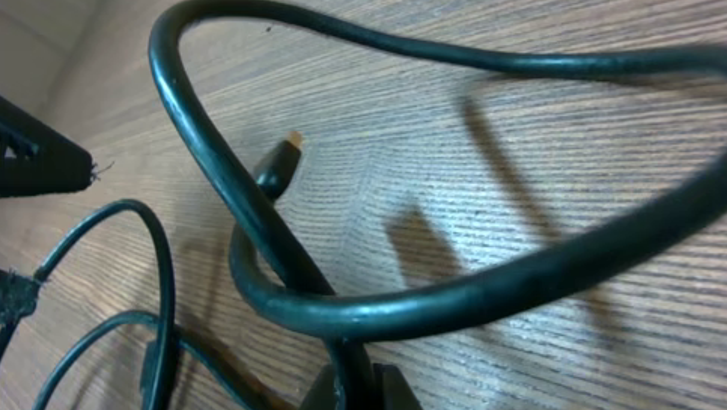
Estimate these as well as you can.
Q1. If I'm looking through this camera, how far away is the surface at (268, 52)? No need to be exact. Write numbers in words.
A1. two hundred forty-nine millimetres

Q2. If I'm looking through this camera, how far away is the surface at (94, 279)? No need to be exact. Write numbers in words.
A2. two hundred eighty-one millimetres

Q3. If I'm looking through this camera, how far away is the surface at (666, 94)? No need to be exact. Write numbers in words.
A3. one hundred eight millimetres

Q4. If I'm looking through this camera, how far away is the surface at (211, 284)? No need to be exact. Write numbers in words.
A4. one hundred ninety-seven millimetres

